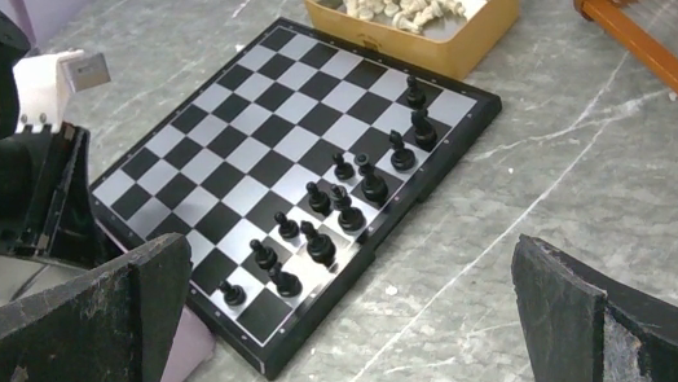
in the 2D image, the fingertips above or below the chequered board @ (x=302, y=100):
below
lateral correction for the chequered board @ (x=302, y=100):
left
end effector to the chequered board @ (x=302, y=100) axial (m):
0.311
